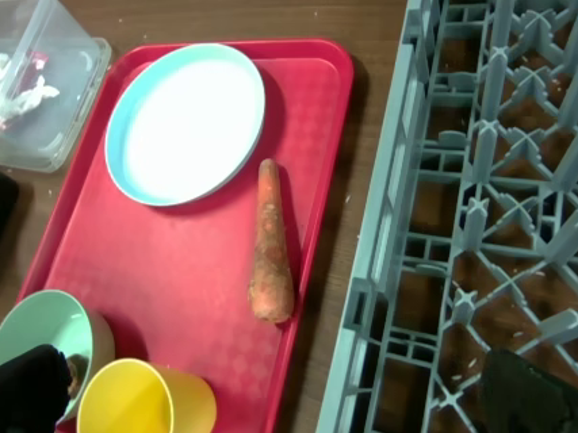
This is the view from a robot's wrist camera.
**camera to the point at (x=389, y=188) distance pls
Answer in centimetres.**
29.2 centimetres

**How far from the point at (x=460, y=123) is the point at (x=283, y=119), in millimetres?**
159 millimetres

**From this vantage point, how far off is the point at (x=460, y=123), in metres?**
0.358 metres

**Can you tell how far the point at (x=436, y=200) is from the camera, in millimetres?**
348 millimetres

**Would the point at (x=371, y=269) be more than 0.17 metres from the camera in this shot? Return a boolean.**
True

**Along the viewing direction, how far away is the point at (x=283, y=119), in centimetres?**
42.3 centimetres

